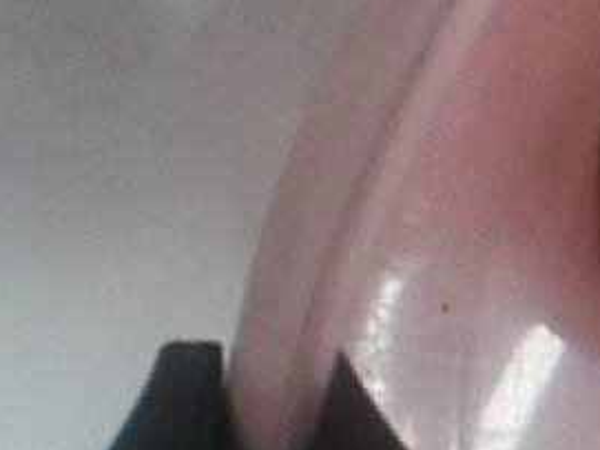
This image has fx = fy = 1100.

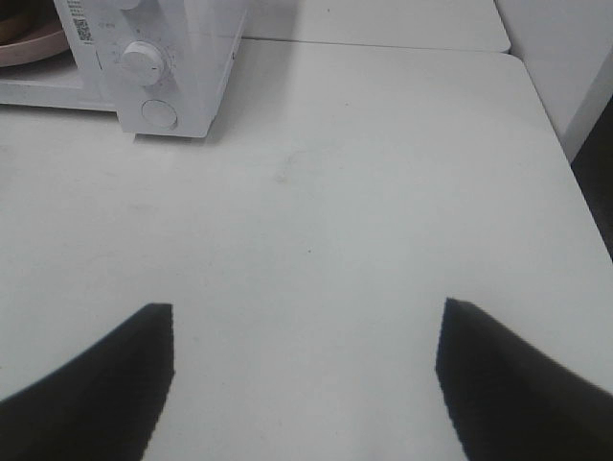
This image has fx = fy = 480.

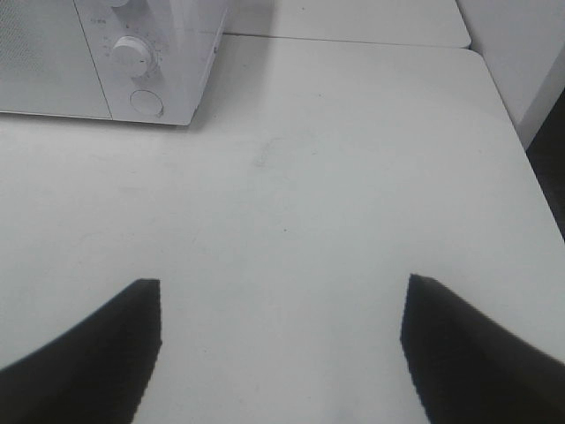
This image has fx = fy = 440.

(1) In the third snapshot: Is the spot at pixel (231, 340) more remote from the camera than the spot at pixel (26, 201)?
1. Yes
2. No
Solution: 2
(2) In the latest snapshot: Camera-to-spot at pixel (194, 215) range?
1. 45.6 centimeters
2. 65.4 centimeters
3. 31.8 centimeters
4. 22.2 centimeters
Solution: 1
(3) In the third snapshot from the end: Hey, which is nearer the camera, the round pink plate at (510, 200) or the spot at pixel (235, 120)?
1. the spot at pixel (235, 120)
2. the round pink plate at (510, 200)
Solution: 2
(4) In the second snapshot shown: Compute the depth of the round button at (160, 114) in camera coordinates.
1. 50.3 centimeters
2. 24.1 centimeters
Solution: 1
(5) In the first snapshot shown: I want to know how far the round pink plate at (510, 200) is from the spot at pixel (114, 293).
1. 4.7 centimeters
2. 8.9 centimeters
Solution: 2
